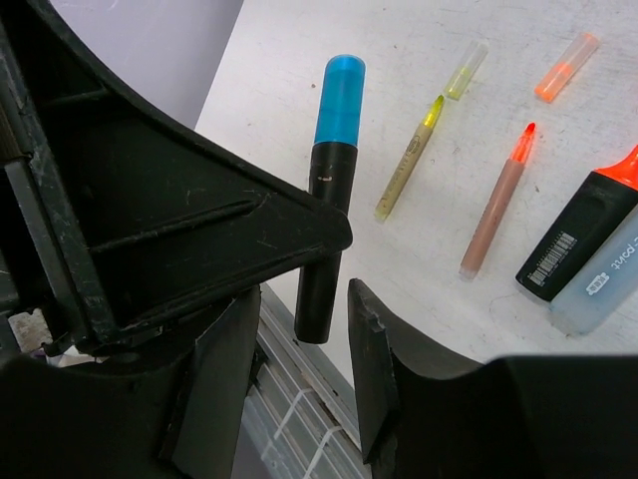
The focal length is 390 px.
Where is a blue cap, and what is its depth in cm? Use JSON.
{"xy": [342, 94], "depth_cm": 14.2}
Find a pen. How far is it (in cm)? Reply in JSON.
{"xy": [514, 165], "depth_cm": 24.8}
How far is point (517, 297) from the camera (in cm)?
24.2
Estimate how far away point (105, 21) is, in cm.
53.1
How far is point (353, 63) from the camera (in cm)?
14.4
